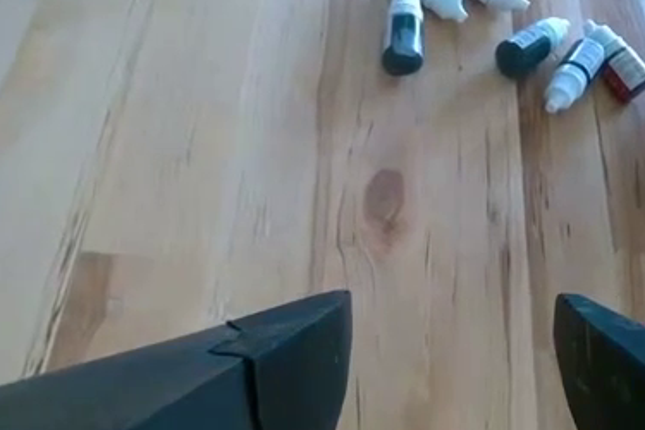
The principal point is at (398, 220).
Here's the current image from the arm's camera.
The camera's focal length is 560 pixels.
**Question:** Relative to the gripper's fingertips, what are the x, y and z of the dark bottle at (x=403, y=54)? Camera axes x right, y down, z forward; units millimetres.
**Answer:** [-12, -93, 143]

